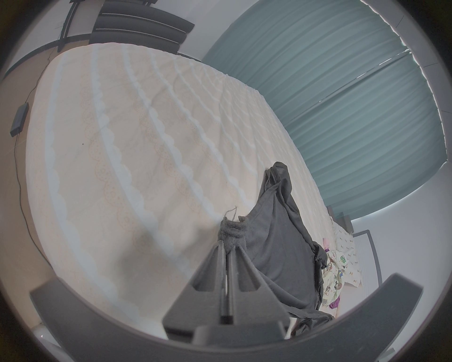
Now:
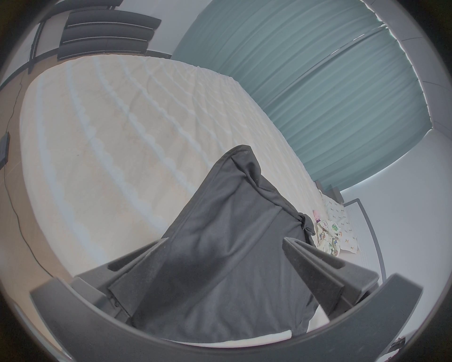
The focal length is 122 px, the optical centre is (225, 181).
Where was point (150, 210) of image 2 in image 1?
[156, 225]
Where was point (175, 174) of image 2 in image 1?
[191, 185]
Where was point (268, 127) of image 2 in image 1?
[289, 145]
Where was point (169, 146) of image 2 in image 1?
[188, 152]
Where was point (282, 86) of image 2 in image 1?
[306, 106]
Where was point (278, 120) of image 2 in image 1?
[298, 140]
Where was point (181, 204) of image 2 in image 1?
[192, 222]
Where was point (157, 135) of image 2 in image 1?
[177, 137]
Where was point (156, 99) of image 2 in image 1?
[182, 99]
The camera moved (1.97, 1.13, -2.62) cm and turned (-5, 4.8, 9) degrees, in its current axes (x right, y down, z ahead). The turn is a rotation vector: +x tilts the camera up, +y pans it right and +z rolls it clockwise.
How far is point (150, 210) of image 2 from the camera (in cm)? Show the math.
In image 1: (156, 225)
Lens distortion: too large to triangulate
Depth: about 14.0 cm
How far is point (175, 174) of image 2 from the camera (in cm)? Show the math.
In image 1: (191, 185)
Lens distortion: small
Without the rotation = (191, 185) rotated by (5, -4.8, -9) degrees = (180, 181)
Parallax in y = 181 - 174 = 7 px, too small to triangulate
Depth: about 18.9 cm
